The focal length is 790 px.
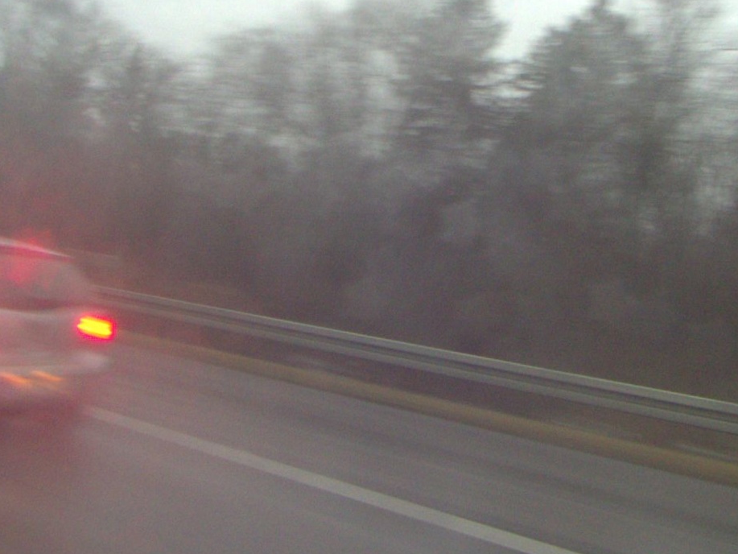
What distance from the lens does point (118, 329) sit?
16.2 ft

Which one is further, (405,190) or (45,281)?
(405,190)

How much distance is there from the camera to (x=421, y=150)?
3700 centimetres

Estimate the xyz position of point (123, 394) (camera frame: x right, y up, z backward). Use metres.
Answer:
(-1.52, -0.69, -4.93)

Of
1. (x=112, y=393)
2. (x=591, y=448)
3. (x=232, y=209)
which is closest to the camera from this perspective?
(x=112, y=393)

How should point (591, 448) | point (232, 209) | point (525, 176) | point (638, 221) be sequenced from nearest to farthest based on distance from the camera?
point (591, 448) < point (525, 176) < point (232, 209) < point (638, 221)

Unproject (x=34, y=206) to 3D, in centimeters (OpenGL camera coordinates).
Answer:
(-192, 39, -460)

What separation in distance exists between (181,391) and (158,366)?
278 millimetres

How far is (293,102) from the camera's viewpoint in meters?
37.6

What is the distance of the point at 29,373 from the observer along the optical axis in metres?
4.53

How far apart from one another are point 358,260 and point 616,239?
12341 mm

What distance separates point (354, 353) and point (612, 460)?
374 centimetres

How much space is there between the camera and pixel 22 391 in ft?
14.6

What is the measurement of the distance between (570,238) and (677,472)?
18129 mm

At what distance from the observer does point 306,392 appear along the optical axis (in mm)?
10356

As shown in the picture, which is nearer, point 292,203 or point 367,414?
point 367,414

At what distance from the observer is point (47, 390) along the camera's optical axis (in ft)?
14.8

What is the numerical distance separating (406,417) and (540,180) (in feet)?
64.8

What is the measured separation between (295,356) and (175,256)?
11430 mm

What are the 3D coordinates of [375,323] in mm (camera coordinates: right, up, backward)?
(144, -887, -15773)

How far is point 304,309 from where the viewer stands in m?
17.2

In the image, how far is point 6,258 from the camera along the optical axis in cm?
466
